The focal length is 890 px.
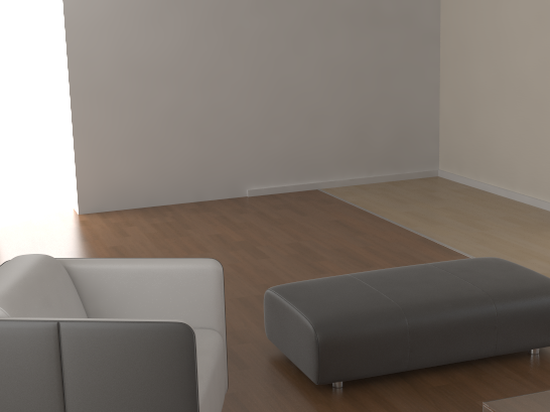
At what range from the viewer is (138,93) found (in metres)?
7.35

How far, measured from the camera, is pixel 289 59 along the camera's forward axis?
7.78 meters

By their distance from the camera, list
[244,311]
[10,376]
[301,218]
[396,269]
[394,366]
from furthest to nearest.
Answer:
[301,218] > [244,311] > [396,269] > [394,366] > [10,376]

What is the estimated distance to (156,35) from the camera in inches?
288

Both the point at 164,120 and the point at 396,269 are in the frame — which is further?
the point at 164,120

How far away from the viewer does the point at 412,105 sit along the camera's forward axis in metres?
8.30

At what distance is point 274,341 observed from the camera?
4.29m

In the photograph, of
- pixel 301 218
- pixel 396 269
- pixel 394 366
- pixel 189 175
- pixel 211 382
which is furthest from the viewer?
pixel 189 175

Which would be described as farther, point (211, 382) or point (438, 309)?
point (438, 309)

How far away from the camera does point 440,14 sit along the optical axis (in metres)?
8.21

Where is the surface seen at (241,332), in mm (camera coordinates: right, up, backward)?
(-177, -656, -4638)

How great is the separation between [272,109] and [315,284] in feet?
12.2

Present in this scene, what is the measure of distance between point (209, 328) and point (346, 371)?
639 millimetres

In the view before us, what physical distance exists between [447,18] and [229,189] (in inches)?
97.8

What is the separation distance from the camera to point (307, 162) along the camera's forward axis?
8033 mm

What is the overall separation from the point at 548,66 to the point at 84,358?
5038 millimetres

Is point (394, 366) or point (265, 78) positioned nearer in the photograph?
point (394, 366)

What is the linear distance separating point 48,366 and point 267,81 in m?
5.09

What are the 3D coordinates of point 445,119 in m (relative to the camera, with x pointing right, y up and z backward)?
(1.55, 0.79, -8.34)

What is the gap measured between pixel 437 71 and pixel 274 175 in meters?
1.81

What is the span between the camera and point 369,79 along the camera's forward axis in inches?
318

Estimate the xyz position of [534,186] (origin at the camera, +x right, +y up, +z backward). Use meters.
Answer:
(2.02, 0.15, -7.25)

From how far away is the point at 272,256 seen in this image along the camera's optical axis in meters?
6.02
